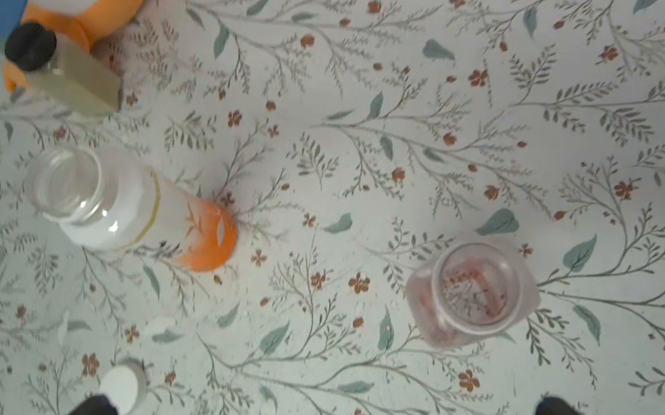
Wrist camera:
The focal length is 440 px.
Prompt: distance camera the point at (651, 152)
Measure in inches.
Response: Approximately 13.6 inches

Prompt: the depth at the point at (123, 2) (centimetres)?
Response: Approximately 45.1 centimetres

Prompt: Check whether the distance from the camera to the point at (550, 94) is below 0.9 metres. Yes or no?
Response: Yes

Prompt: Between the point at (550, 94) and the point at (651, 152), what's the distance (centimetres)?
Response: Approximately 8.6 centimetres

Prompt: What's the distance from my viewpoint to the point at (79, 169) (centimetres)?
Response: Approximately 24.2 centimetres

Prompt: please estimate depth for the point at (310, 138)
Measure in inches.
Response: Approximately 16.2 inches

